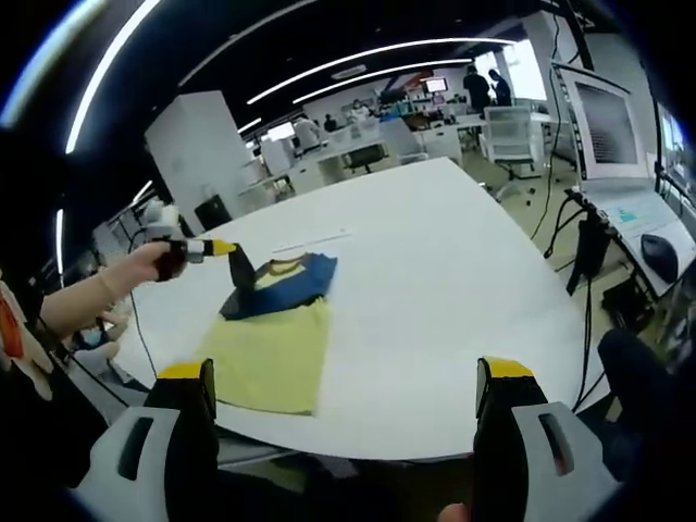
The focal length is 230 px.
1. How far is pixel (339, 335) from me, looking through this camera? Reply in plain English.
Roughly 39.4 centimeters from the viewpoint.
2. I'm wondering how far the white counter at (435, 294) is from pixel (353, 318). Reply in plain English.
I'd say 15.6 centimeters.
3. Estimate the distance from the camera to the white counter at (435, 294). Reply in plain English.
I'd estimate 39.0 centimeters.
4. What's the distance to pixel (239, 154) from the camera position? Reply in plain English.
About 316.7 centimeters.
